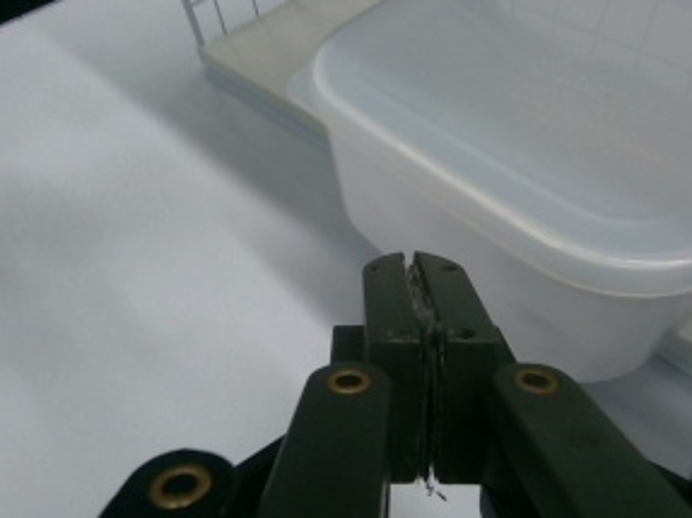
Estimate how far from the lens the surface at (237, 396) is. Give it in inches. No need to be exact. Digits only.
7
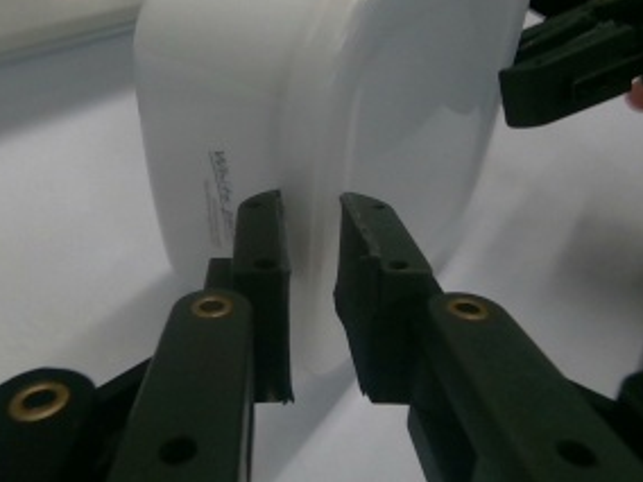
Estimate how far from the lens the box at (309, 87) is. Give it in inches. No need to be exact. Digits only.
4
